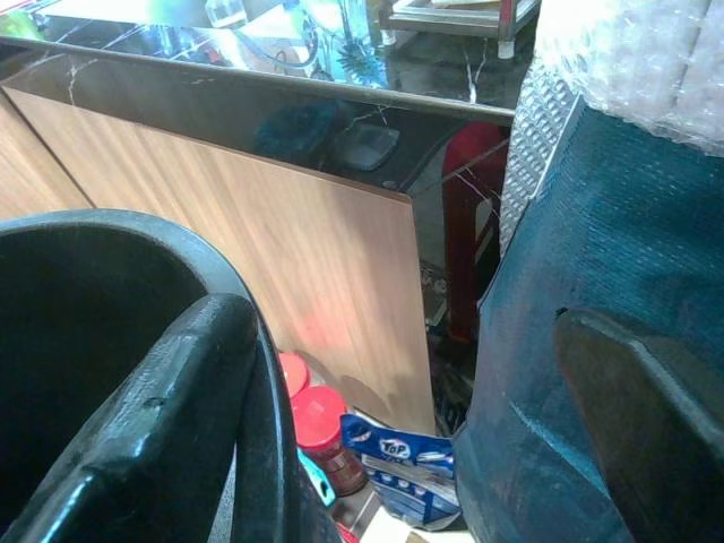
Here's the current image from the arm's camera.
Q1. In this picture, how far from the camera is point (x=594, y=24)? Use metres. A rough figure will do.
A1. 0.13 metres

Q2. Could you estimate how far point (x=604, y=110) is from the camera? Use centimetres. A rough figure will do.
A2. 15 centimetres

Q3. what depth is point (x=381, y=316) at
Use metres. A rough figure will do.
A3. 0.63 metres

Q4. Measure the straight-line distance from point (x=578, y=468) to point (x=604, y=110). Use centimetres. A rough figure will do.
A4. 22 centimetres

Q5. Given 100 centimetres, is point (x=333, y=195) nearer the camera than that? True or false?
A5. True

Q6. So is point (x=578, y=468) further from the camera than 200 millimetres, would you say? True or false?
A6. True

